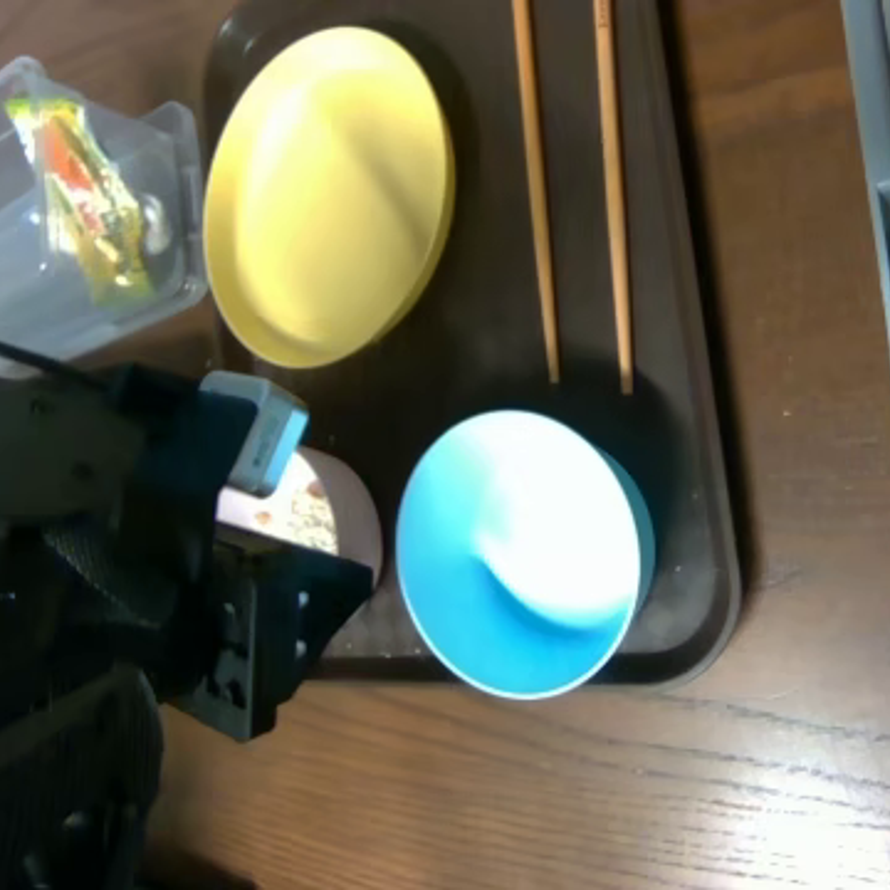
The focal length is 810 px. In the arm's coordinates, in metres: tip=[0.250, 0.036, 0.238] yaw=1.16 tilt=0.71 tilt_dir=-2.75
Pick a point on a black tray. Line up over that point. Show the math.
Black tray: pixel (461, 354)
Where the gripper would land: (865, 556)
Error right in the picture ≈ -0.188 m
Error up in the picture ≈ 0.091 m
Picture right, in the arm's axes = (cos(yaw), sin(yaw)) = (cos(1.16), sin(1.16)) = (0.399, 0.917)
Picture up, in the arm's axes = (-sin(yaw), cos(yaw)) = (-0.917, 0.399)
Move = error right × picture right + error up × picture up = -0.188 × (0.399, 0.917) + 0.091 × (-0.917, 0.399) = (-0.158, -0.136) m
Goal = tip + move = (0.250, 0.036) + (-0.158, -0.136) = (0.092, -0.100) m
Distance to move = √((-0.158)² + (-0.136)²) = 0.208 m
Lined up before the move (within 0.02 m)? 0.208 ≥ 0.02, so no
